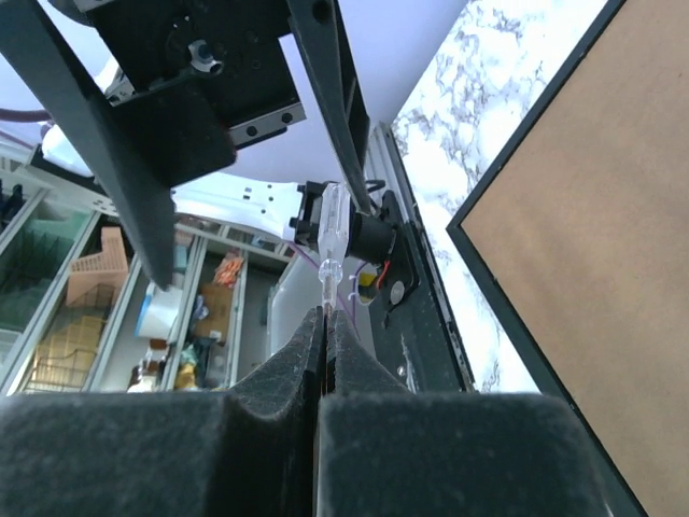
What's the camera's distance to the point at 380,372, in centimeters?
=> approx. 8.8 centimeters
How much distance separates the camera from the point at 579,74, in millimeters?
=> approx. 360 millimeters
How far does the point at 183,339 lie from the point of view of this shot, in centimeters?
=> approx. 216.4 centimeters
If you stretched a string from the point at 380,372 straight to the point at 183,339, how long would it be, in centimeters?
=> approx. 227.6 centimeters
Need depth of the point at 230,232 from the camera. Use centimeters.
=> approx. 266.1 centimeters
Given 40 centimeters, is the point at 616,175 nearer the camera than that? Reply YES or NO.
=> YES
